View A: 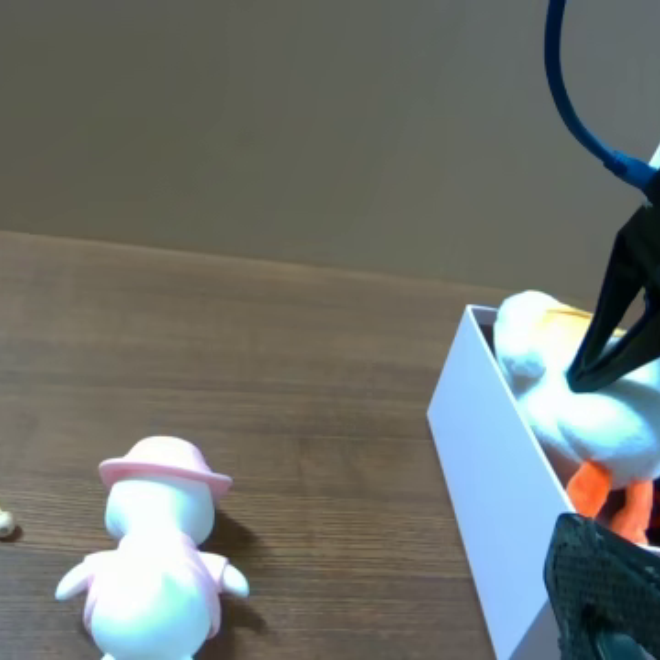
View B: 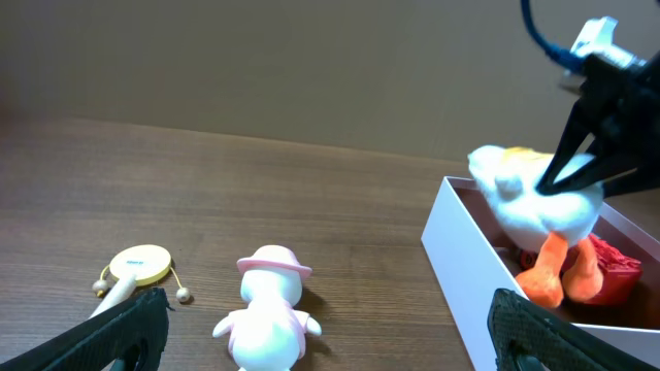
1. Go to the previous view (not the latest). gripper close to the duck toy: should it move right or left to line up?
left
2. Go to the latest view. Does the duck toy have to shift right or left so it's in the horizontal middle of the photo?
left
